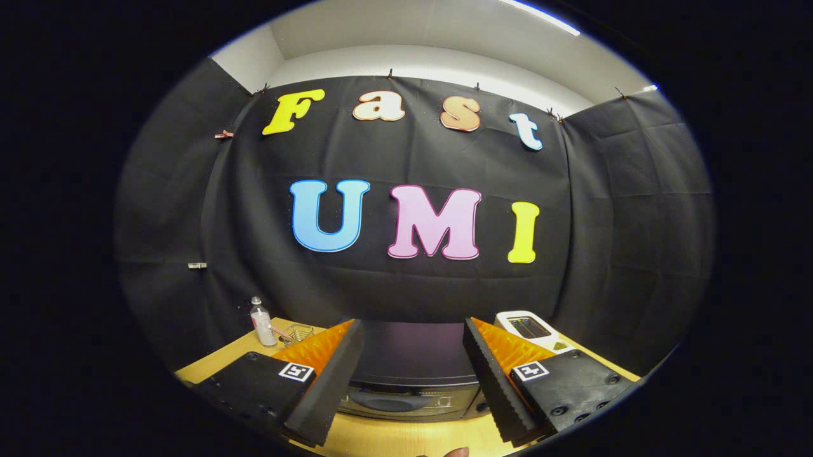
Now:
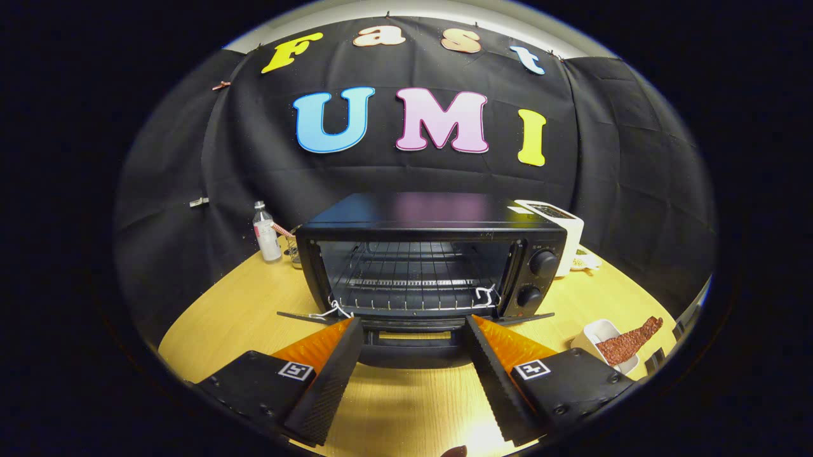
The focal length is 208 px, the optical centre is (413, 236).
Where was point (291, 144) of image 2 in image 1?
[287, 234]
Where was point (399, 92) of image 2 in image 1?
[393, 190]
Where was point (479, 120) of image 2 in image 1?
[471, 223]
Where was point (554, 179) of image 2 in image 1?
[544, 271]
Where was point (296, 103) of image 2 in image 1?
[293, 187]
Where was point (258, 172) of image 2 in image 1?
[254, 255]
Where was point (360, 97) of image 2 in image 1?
[355, 193]
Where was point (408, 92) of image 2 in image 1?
[402, 191]
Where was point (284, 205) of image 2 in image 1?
[279, 294]
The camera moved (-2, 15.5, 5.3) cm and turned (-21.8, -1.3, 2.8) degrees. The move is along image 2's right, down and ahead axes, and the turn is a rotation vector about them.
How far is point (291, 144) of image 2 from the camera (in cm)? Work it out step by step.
In image 1: (287, 234)
Lens distortion: too large to triangulate
Depth by eye ≈ 62.1 cm
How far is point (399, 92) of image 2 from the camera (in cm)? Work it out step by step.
In image 1: (393, 190)
Lens distortion: too large to triangulate
Depth by eye ≈ 60.6 cm
